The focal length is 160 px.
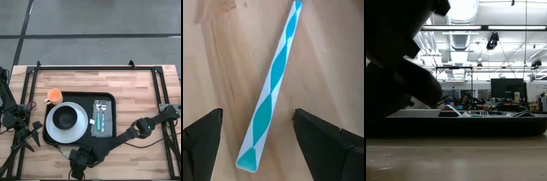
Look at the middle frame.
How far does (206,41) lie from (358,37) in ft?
0.360

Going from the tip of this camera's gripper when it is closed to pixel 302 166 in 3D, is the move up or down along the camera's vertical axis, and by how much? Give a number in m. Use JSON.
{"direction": "down", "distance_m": 0.032}

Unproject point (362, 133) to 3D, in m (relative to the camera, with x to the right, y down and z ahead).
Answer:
(0.053, 0.026, 0.109)

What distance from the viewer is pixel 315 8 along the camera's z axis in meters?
0.121

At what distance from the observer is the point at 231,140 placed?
11.8cm

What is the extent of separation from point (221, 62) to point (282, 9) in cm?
6.0

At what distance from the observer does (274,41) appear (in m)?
0.122

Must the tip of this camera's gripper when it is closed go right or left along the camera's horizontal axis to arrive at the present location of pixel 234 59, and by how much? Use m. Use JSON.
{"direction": "left", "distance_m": 0.023}

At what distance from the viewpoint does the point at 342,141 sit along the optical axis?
0.069m

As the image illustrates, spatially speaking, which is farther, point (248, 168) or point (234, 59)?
point (234, 59)

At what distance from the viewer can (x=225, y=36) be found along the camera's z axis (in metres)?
0.127

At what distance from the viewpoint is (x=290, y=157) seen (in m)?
0.113

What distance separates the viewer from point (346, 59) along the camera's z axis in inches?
4.55

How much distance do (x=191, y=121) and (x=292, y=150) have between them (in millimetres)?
80

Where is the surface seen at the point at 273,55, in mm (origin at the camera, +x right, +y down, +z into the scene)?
(-1, -26, 121)

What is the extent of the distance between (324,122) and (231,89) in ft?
0.227

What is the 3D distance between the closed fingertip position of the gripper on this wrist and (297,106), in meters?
0.026

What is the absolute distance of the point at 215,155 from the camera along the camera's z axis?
87 mm

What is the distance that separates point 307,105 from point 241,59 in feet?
0.192

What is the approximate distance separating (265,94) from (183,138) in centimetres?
6.0

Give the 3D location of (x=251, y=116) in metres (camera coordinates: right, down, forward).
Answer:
(-0.016, 0.019, 0.118)

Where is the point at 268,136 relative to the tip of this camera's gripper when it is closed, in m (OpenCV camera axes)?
(0.004, 0.014, 0.007)

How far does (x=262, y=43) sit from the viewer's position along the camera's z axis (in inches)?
4.84
